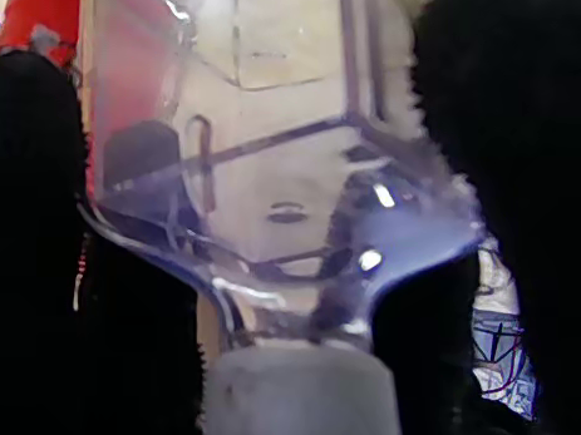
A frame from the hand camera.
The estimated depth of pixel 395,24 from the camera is 87 millimetres.
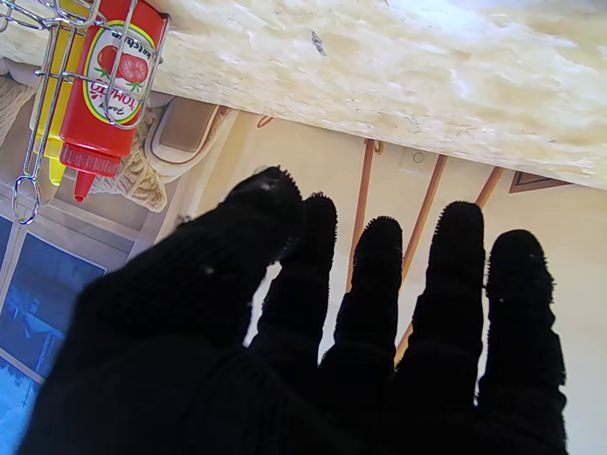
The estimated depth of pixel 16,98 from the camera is 827 millimetres.
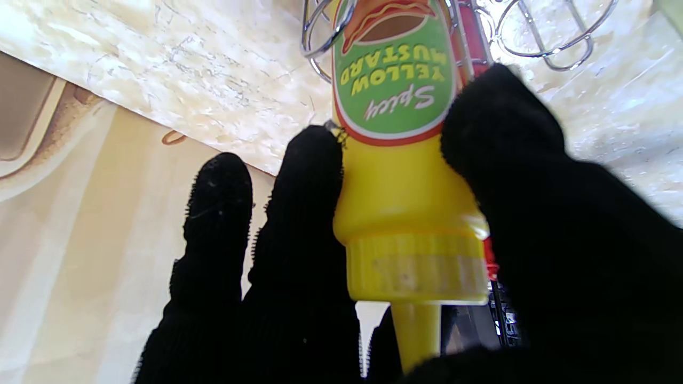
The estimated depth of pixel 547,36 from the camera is 199 millimetres.
